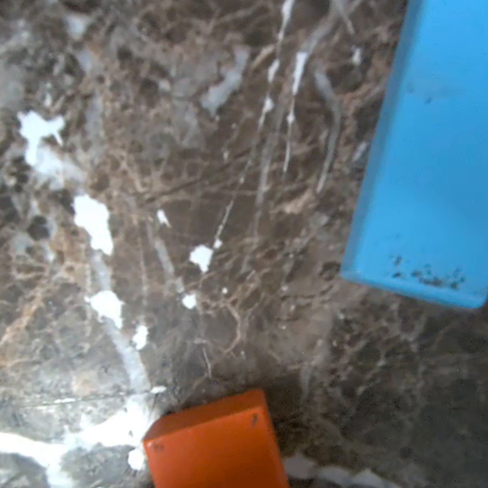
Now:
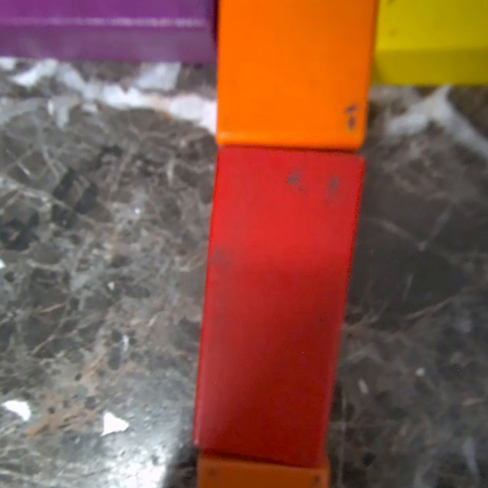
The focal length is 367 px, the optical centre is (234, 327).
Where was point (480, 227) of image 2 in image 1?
out of view
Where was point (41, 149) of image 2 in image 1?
out of view
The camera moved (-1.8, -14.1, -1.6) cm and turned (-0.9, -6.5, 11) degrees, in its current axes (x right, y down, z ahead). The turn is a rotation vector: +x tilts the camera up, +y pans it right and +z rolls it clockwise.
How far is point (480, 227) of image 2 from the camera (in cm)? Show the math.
In image 1: out of view, so can't triangulate
Depth by eye ≈ 8.2 cm
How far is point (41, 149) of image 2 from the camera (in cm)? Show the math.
In image 1: out of view, so can't triangulate
Depth by eye ≈ 9.2 cm
